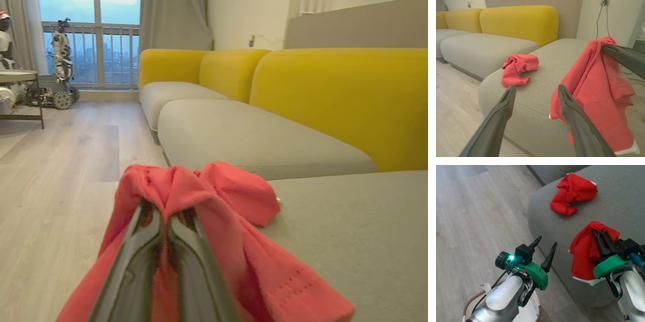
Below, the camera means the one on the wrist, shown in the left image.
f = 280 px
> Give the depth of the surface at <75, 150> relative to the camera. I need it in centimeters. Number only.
177.7
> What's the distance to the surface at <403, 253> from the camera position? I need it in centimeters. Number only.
45.2
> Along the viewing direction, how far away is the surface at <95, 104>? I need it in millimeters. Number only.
3276
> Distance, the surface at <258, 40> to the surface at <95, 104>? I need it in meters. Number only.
2.057
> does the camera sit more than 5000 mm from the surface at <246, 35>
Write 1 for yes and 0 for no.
0
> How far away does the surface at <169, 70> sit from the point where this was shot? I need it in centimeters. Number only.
287.1
